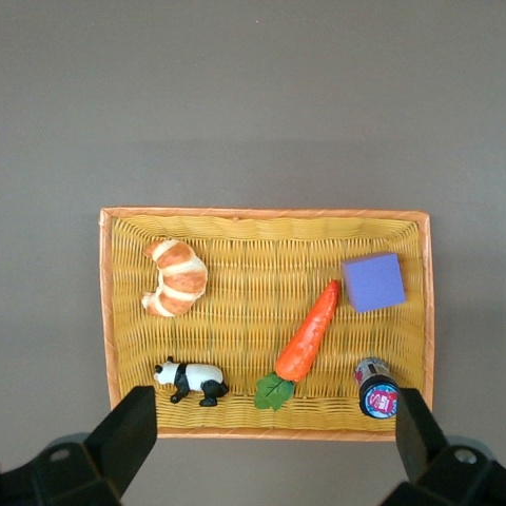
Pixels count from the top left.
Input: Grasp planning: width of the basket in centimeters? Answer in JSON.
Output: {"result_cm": 27.9}
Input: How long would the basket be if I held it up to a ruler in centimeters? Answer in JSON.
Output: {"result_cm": 39.6}
